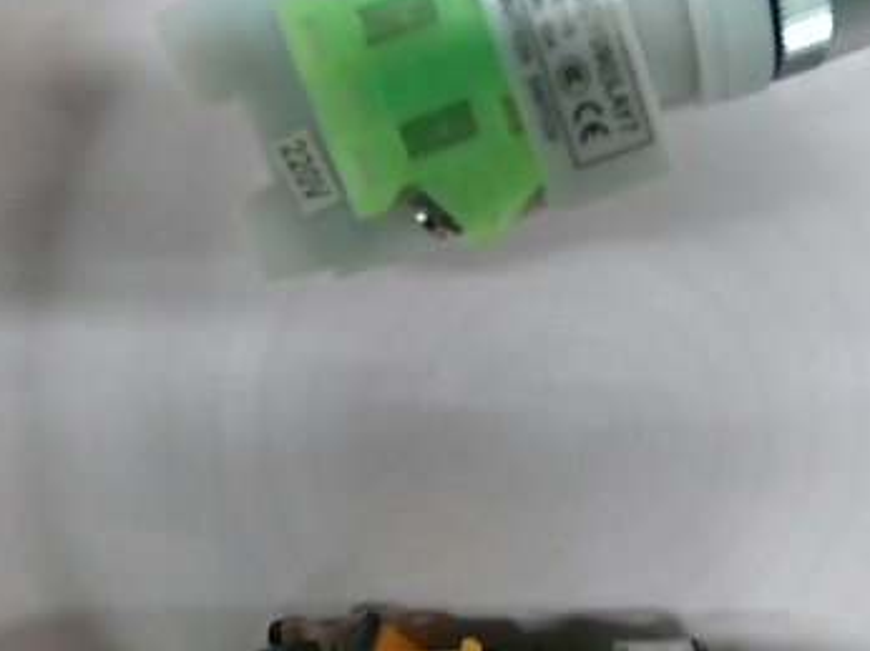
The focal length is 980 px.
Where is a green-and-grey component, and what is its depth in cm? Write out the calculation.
Location: (393, 51)
Endpoints: (313, 102), (491, 39)
Span in pixels = sqrt((491 - 313)^2 + (102 - 39)^2) = 189 px
True span ≈ 1.9 cm
Depth = focal length * true span / span in pixels = 980 * 1.9 / 189 = 9.9 cm
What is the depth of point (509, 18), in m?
0.096
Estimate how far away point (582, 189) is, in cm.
10.2
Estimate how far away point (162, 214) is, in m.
0.129
